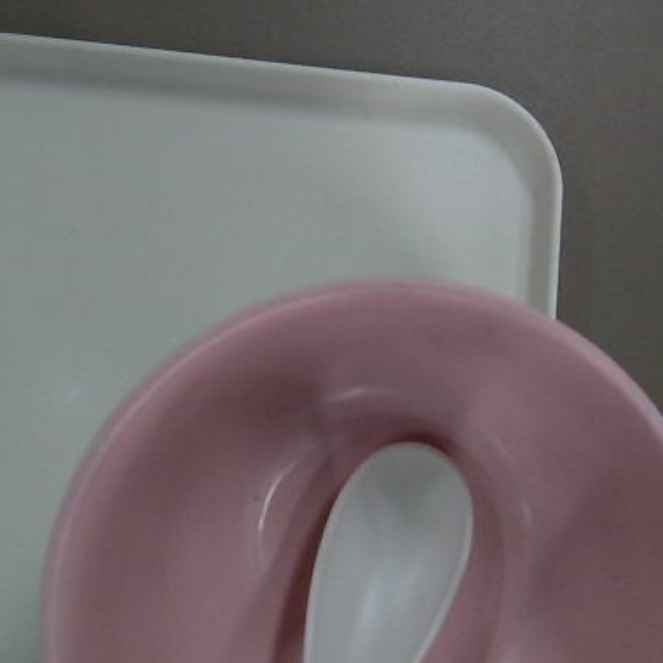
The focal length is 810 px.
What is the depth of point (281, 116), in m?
0.27
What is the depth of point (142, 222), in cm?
26.3
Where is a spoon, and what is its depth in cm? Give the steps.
Position in the image: (391, 555)
Edge pixels: (313, 579), (441, 618)
Size in pixels = sqrt((441 - 313)^2 + (618 - 579)^2) = 134 px
Actual size ≈ 3.6 cm
Depth = focal length * actual size / size in pixels = 810 * 3.6 / 134 = 21.8 cm
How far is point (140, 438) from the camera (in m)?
0.17
